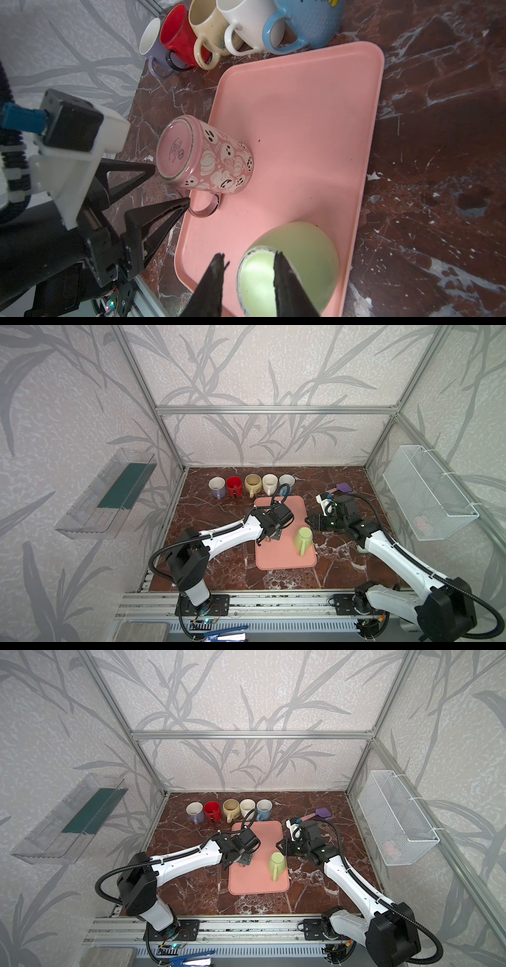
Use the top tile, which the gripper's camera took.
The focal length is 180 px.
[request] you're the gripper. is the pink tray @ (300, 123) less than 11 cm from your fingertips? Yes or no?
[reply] no
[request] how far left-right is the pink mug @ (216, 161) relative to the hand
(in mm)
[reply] left 34 mm
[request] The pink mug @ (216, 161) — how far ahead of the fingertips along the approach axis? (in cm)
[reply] 13.4 cm
